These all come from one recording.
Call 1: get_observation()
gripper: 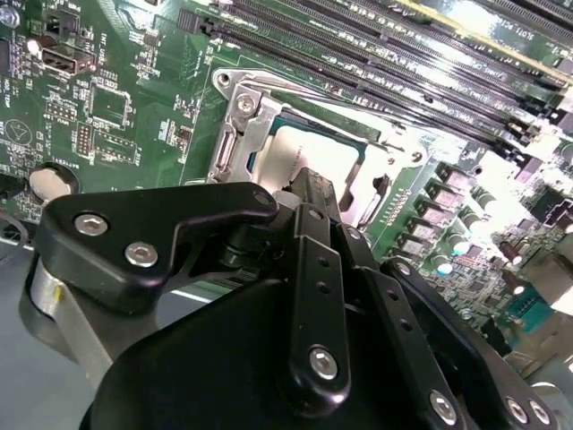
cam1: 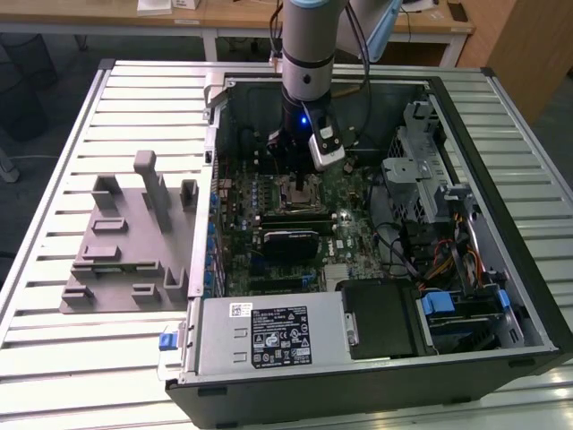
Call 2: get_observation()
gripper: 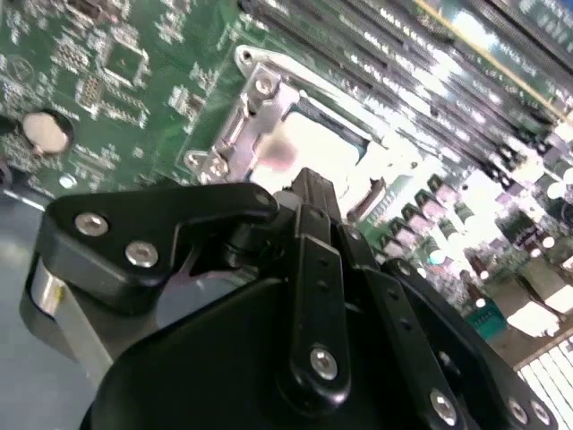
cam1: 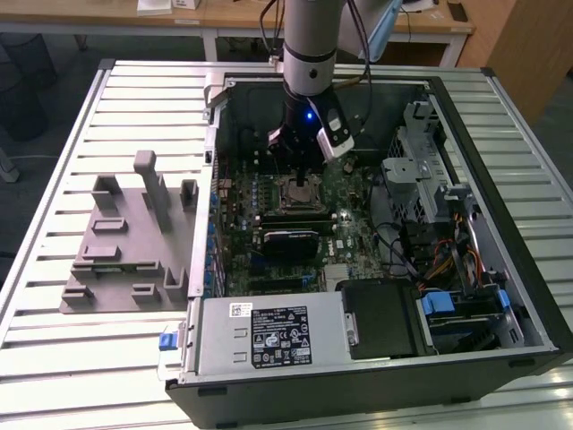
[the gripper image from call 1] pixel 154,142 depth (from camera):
6.6 in.
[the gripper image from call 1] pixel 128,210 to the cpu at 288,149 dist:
3.6 in.
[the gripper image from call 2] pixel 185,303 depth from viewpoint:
7.6 in.
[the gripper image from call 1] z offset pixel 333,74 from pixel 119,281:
3.2 in.
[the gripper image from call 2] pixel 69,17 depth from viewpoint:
5.8 in.
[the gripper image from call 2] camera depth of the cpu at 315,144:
6.5 in.
